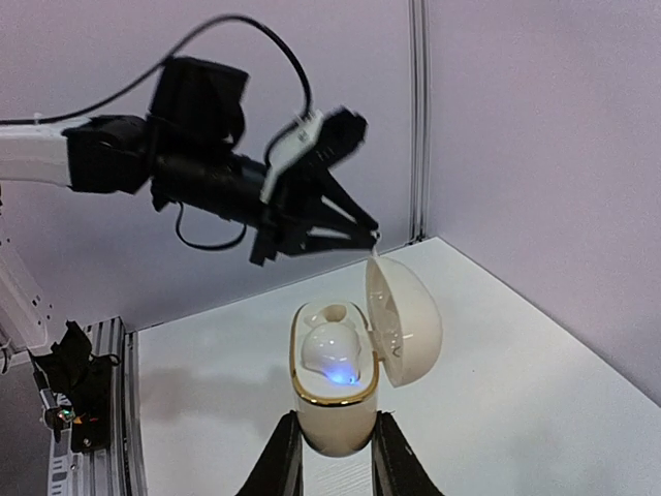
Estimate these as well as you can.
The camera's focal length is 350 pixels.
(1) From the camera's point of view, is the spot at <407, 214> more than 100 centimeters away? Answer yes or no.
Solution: no
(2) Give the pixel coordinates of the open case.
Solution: <336, 413>
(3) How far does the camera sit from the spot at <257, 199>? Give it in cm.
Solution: Approximately 27.6 centimeters.
